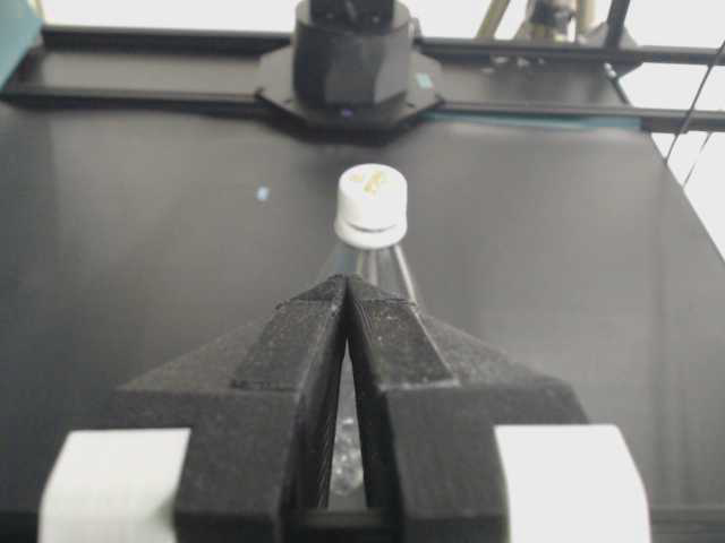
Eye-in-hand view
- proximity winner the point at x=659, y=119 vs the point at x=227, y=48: The point at x=659, y=119
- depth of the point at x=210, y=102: 0.769 m
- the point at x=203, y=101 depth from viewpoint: 0.769 m
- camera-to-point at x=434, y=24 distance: 0.924 m
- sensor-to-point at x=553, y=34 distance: 0.920 m
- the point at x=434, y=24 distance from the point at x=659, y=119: 0.320 m
